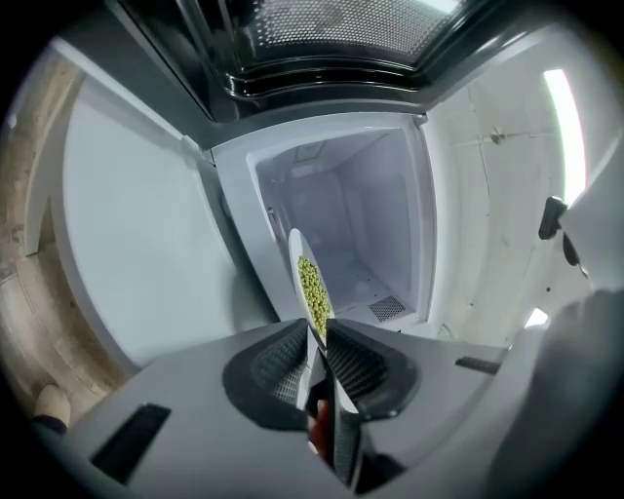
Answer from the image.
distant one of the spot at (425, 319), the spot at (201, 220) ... The spot at (425, 319)
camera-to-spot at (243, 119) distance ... 8.0 centimetres
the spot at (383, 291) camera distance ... 28.8 centimetres
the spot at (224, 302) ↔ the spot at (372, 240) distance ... 32.3 centimetres
